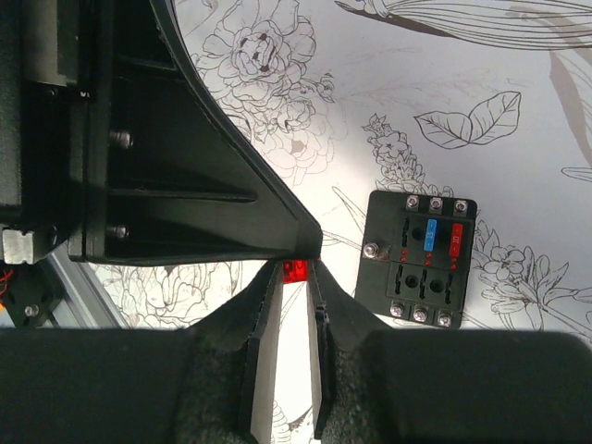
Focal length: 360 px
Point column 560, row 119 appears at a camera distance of 22cm.
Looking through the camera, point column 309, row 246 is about 14cm away.
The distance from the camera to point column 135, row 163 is 12cm.
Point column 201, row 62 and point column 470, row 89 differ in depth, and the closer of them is point column 470, row 89.
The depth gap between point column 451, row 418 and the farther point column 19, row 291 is 34cm.
